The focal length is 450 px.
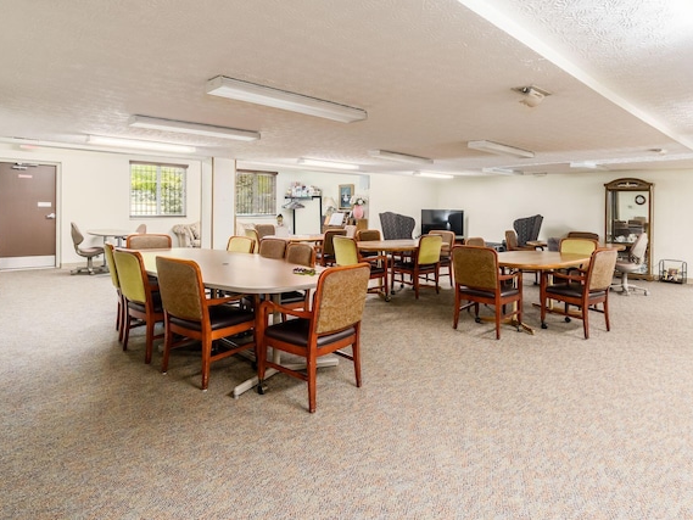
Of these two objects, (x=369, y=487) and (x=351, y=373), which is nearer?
(x=369, y=487)

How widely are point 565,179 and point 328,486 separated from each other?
30.1 ft

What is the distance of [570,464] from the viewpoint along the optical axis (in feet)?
7.04

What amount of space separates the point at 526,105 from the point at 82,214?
8.72 meters

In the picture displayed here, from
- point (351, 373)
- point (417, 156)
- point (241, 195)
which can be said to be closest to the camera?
point (351, 373)

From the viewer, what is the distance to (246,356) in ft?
11.8

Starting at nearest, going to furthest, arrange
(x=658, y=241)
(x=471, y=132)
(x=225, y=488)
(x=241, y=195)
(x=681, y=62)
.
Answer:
(x=225, y=488) < (x=681, y=62) < (x=471, y=132) < (x=658, y=241) < (x=241, y=195)

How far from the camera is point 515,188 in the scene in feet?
33.4

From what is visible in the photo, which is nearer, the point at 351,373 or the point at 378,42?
the point at 378,42

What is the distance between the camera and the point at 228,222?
7.67 metres

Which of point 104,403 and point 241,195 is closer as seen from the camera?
point 104,403

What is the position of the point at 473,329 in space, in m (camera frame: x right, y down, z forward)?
(1.31, 0.72, 4.59)

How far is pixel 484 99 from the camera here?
3.29 metres

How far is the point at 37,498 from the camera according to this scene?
1.93 m

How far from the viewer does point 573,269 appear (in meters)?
5.92

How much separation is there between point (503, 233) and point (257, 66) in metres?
8.94

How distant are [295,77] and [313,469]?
228 cm

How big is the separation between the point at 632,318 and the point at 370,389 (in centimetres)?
378

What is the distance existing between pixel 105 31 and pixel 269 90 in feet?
3.64

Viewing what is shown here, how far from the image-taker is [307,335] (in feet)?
9.09

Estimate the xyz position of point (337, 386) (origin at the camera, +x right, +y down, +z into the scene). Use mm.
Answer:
(-56, 869, 3090)

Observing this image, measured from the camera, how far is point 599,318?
5.07 meters

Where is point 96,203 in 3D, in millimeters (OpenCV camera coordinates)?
(-4966, -1117, 9153)
